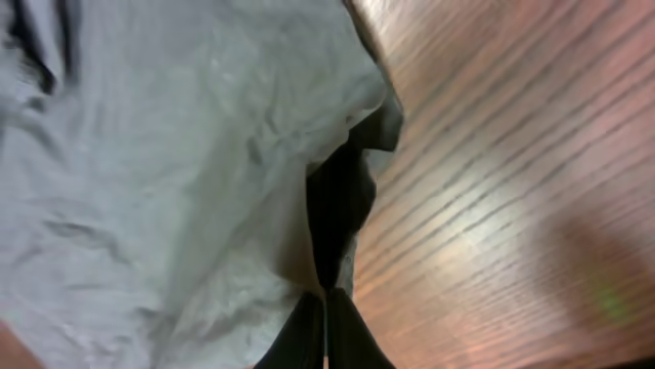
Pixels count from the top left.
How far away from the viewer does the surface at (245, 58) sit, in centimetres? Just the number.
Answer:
17
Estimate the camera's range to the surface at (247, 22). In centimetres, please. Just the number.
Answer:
16
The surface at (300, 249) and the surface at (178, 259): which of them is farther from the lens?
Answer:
surface at (178, 259)
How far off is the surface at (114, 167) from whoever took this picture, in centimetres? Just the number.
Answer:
22
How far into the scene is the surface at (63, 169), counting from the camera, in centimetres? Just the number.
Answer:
24
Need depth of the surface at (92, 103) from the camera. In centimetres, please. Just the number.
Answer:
20
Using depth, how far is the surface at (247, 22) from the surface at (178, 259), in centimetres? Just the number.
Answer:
18
